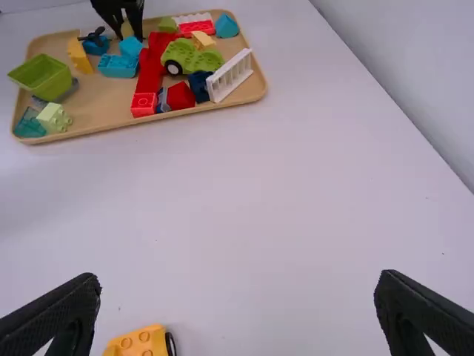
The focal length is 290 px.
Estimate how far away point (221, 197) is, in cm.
36.1
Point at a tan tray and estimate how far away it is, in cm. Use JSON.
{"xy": [98, 107], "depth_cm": 44.1}
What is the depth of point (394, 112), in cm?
44.1
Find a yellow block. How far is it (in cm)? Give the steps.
Pixel: (76, 52)
Opposite edges: (70, 39), (86, 74)
Size in the image = √((86 - 70)² + (74 - 39)²) = 38 px
Real size ≈ 6.2 cm
Depth = focal length × real size / size in the image = 290 × 6.2 / 38 = 47.3 cm
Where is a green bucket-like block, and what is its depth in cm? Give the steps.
Pixel: (43, 76)
Opposite edges: (23, 64), (67, 89)
Size in the image = √((67 - 23)² + (89 - 64)²) = 51 px
Real size ≈ 7.1 cm
Depth = focal length × real size / size in the image = 290 × 7.1 / 51 = 40.4 cm
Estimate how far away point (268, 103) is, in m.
0.448
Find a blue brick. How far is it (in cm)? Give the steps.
Pixel: (114, 66)
Opposite edges: (98, 64), (136, 68)
Size in the image = √((136 - 98)² + (68 - 64)²) = 38 px
Real size ≈ 6.3 cm
Depth = focal length × real size / size in the image = 290 × 6.3 / 38 = 48.1 cm
